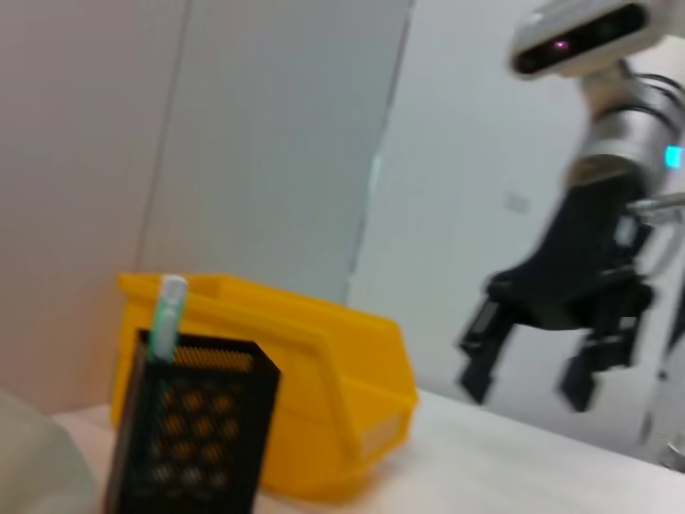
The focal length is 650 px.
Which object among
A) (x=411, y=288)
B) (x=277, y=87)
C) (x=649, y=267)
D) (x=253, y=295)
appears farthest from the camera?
(x=411, y=288)

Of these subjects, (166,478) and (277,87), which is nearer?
(166,478)

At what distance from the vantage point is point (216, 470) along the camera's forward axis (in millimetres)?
340

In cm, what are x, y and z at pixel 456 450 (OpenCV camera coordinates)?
(11.6, 18.3, 62.8)

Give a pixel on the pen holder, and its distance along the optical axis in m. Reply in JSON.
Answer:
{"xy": [186, 428], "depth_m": 0.332}

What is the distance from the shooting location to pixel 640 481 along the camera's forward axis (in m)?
0.645

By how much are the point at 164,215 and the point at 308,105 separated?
240mm

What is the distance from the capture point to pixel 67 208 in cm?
48.8

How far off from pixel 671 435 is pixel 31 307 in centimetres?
223.2

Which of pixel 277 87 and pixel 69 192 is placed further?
pixel 277 87

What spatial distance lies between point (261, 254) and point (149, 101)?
229mm

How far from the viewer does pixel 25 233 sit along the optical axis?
18.18 inches

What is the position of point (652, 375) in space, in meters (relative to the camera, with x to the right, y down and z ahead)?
(0.367, 0.134, 0.763)

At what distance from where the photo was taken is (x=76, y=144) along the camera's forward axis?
1.584 feet

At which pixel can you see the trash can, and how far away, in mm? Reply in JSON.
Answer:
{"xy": [320, 374], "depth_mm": 431}

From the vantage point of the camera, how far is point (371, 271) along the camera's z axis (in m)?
0.899

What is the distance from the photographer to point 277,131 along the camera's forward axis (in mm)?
692

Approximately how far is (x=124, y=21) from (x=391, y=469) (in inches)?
16.22

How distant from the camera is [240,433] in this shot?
1.120 ft
